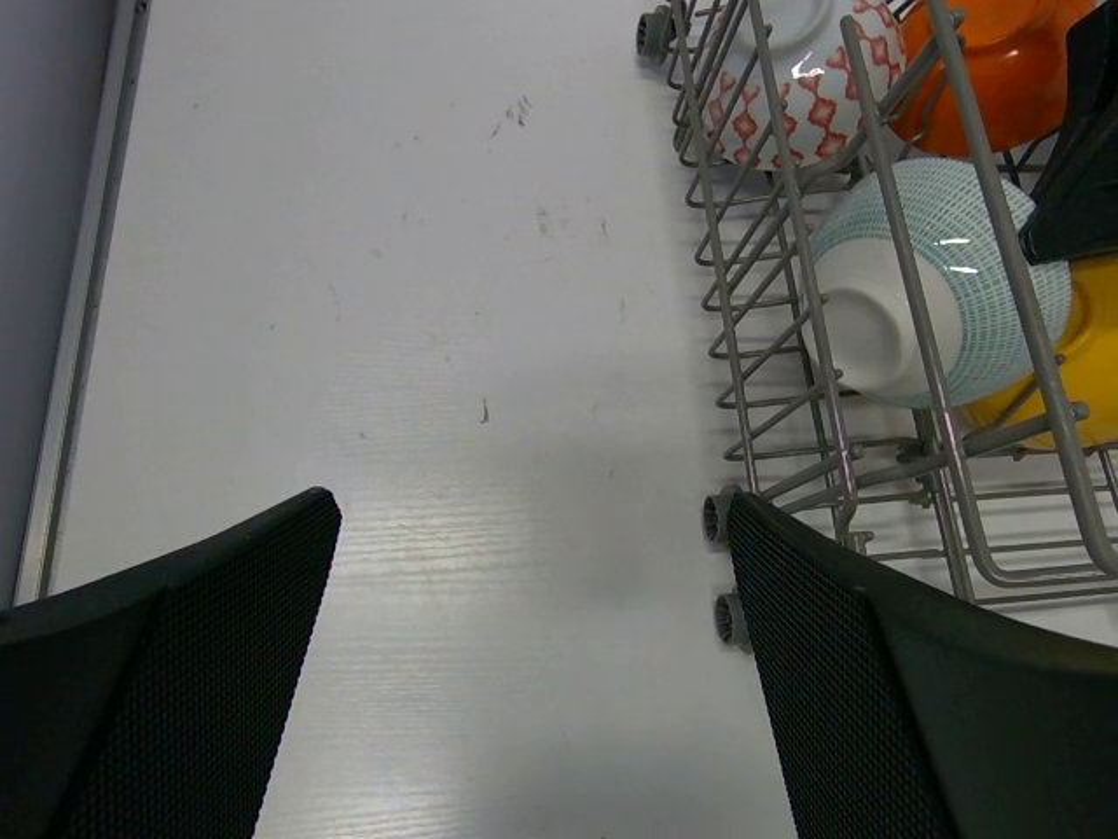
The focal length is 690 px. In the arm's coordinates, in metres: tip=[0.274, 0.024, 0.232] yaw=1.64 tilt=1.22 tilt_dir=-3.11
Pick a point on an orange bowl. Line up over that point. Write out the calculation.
Orange bowl: at (1015, 51)
Where the gripper would land: (505, 600)
Error right in the image ≈ 0.255 m
Error up in the image ≈ 0.273 m
Image right, in the arm's axes = (cos(yaw), sin(yaw)) = (cos(1.64), sin(1.64)) = (-0.069, 0.998)
Image up, in the arm's axes = (-sin(yaw), cos(yaw)) = (-0.998, -0.069)
Move = error right × image right + error up × image up = 0.255 × (-0.069, 0.998) + 0.273 × (-0.998, -0.069) = (-0.290, 0.236) m
New position = tip + move = (0.274, 0.024) + (-0.290, 0.236) = (-0.016, 0.260) m
Distance to move = √((-0.290)² + 0.236²) = 0.374 m
Already lined up (within 0.02 m)? 0.374 ≥ 0.02, so no
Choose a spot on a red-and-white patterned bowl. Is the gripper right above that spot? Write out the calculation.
Red-and-white patterned bowl: at (806, 42)
Where the gripper would land: (505, 600)
Error right in the image ≈ 0.141 m
Error up in the image ≈ 0.268 m
Image right, in the arm's axes = (cos(yaw), sin(yaw)) = (cos(1.64), sin(1.64)) = (-0.069, 0.998)
Image up, in the arm's axes = (-sin(yaw), cos(yaw)) = (-0.998, -0.069)
Move = error right × image right + error up × image up = 0.141 × (-0.069, 0.998) + 0.268 × (-0.998, -0.069) = (-0.277, 0.122) m
New position = tip + move = (0.274, 0.024) + (-0.277, 0.122) = (-0.003, 0.146) m
Distance to move = √((-0.277)² + 0.122²) = 0.303 m
Lined up (within 0.02 m)? 0.303 ≥ 0.02, so no
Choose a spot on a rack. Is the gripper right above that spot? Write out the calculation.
Rack: at (860, 481)
Where the gripper would land: (505, 600)
Error right in the image ≈ 0.120 m
Error up in the image ≈ 0.030 m
Image right, in the arm's axes = (cos(yaw), sin(yaw)) = (cos(1.64), sin(1.64)) = (-0.069, 0.998)
Image up, in the arm's axes = (-sin(yaw), cos(yaw)) = (-0.998, -0.069)
Move = error right × image right + error up × image up = 0.120 × (-0.069, 0.998) + 0.030 × (-0.998, -0.069) = (-0.038, 0.118) m
New position = tip + move = (0.274, 0.024) + (-0.038, 0.118) = (0.236, 0.142) m
Distance to move = √((-0.038)² + 0.118²) = 0.124 m
Lined up (within 0.02 m)? 0.124 ≥ 0.02, so no
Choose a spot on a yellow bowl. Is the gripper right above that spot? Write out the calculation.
Yellow bowl: at (1089, 348)
Where the gripper would land: (505, 600)
Error right in the image ≈ 0.258 m
Error up in the image ≈ 0.104 m
Image right, in the arm's axes = (cos(yaw), sin(yaw)) = (cos(1.64), sin(1.64)) = (-0.069, 0.998)
Image up, in the arm's axes = (-sin(yaw), cos(yaw)) = (-0.998, -0.069)
Move = error right × image right + error up × image up = 0.258 × (-0.069, 0.998) + 0.104 × (-0.998, -0.069) = (-0.122, 0.250) m
New position = tip + move = (0.274, 0.024) + (-0.122, 0.250) = (0.152, 0.274) m
Distance to move = √((-0.122)² + 0.250²) = 0.278 m
Lined up (within 0.02 m)? 0.278 ≥ 0.02, so no
